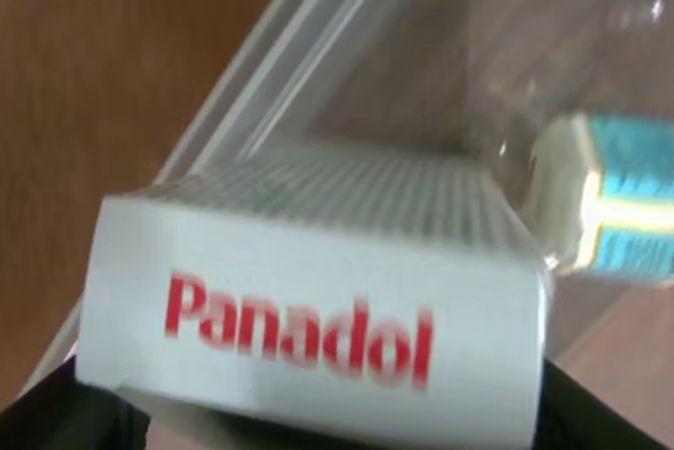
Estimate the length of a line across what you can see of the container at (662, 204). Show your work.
Actual span ≈ 4.0 cm
Edges: (652, 282), (670, 122)
Span in pixels = √((670 − 652)² + (282 − 122)²) = 161 px
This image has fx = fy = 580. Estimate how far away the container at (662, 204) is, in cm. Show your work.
Depth = focal length × actual span ÷ span in pixels = 580 × 4.0 ÷ 161 = 14.4 cm
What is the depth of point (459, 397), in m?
0.060
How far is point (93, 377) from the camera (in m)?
0.069
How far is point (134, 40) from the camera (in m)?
0.197
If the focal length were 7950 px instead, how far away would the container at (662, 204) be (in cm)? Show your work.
Depth = focal length × actual span ÷ span in pixels = 7950 × 4.0 ÷ 161 = 197.5 cm
